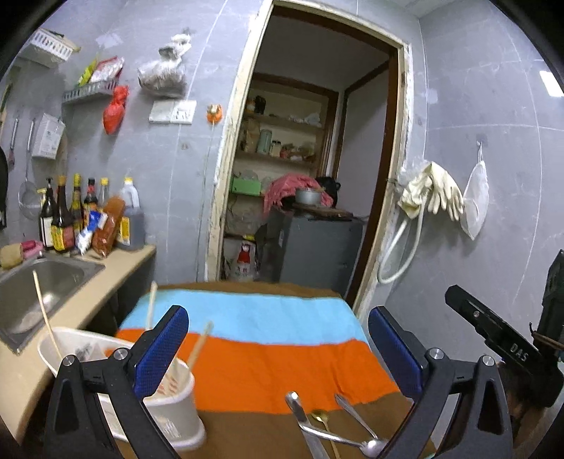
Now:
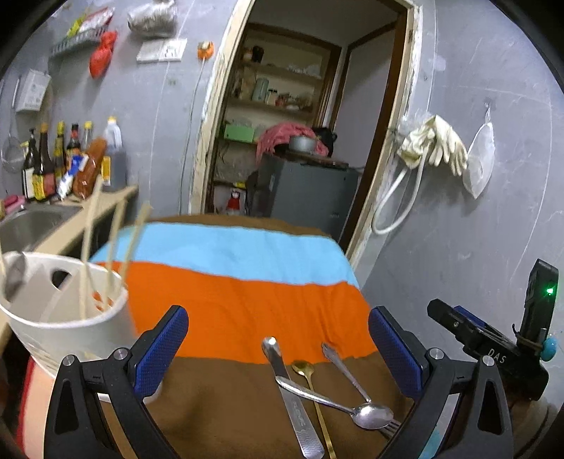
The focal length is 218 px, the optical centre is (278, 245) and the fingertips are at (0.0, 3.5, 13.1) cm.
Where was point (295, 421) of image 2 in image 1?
[316, 456]
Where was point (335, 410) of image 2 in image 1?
[347, 445]
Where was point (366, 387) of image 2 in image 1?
[372, 426]
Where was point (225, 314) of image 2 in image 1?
[252, 375]
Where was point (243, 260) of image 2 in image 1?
[264, 326]
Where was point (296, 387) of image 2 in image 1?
[315, 429]
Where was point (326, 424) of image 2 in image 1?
[340, 457]
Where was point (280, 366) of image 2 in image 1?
[302, 414]
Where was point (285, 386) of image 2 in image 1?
[306, 429]
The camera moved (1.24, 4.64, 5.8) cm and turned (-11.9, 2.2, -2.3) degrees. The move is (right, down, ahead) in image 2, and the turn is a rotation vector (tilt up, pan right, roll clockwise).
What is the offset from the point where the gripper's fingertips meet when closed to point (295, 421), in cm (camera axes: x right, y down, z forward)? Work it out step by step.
Same point in image 1: (316, 456)
Lens distortion: too large to triangulate
Depth by eye ≈ 16.4 cm
Right of the camera ≈ 1.7 cm
Down from the camera ≈ 17.5 cm
From the fingertips = (right, down, depth) - fingertips = (1.7, 17.5, 16.4) - (0.0, 3.5, 13.1) = (1.7, 14.0, 3.3) cm
Between the fingers? no
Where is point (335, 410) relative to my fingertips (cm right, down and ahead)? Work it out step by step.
Same point in image 1: (347, 445)
Lens distortion: too large to triangulate
Depth by eye ≈ 18.1 cm
Right of the camera ≈ 6.2 cm
Down from the camera ≈ 17.9 cm
From the fingertips = (right, down, depth) - fingertips = (6.2, 17.9, 18.1) - (0.0, 3.5, 13.1) = (6.2, 14.4, 5.0) cm
Between the fingers? no
